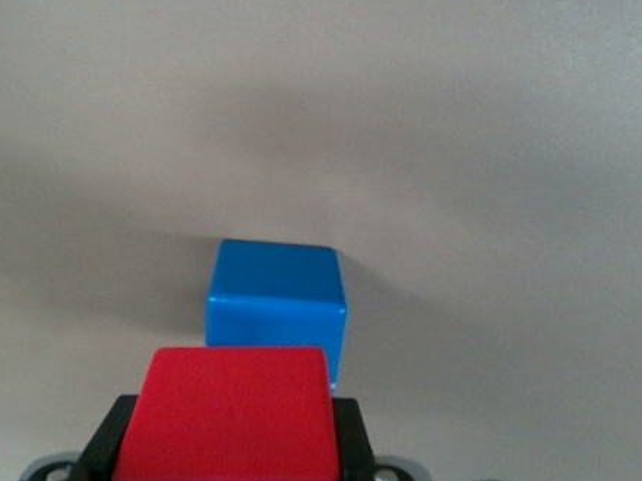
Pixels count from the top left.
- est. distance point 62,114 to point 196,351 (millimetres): 118
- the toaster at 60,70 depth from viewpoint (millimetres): No toaster visible.
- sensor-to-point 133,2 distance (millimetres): 198
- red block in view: True.
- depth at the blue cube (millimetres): 203
